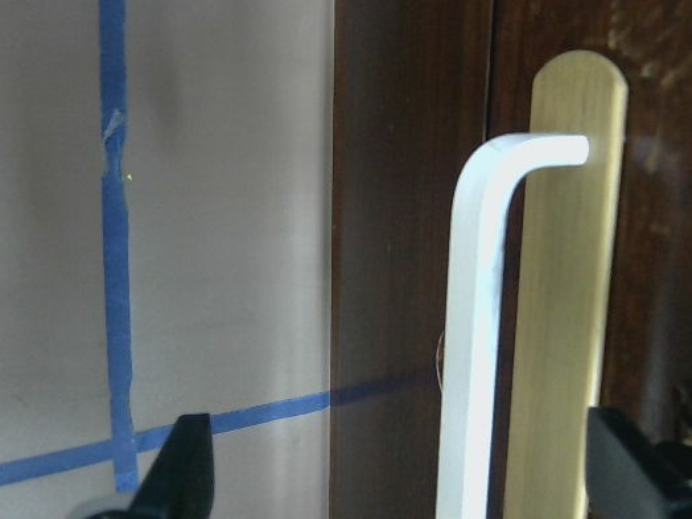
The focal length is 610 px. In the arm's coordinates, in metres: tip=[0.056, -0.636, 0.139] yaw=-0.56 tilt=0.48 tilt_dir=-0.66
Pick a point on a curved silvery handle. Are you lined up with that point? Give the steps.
Curved silvery handle: pixel (499, 163)
Spot straight below the gripper: (232, 284)
Offset right in the picture ≈ 0.020 m
Offset up in the picture ≈ 0.068 m
Picture right, in the arm's axes = (cos(yaw), sin(yaw)) = (cos(-0.56), sin(-0.56)) = (0.847, -0.531)
Picture up, in the arm's axes = (-sin(yaw), cos(yaw)) = (0.531, 0.847)
Move = offset right × picture right + offset up × picture up = 0.020 × (0.847, -0.531) + 0.068 × (0.531, 0.847) = (0.053, 0.047) m
Goal = tip + move = (0.056, -0.636) + (0.053, 0.047) = (0.109, -0.589) m
Length of the move = √(0.053² + 0.047²) = 0.071 m
Lined up (within 0.02 m)? 0.071 ≥ 0.02, so no
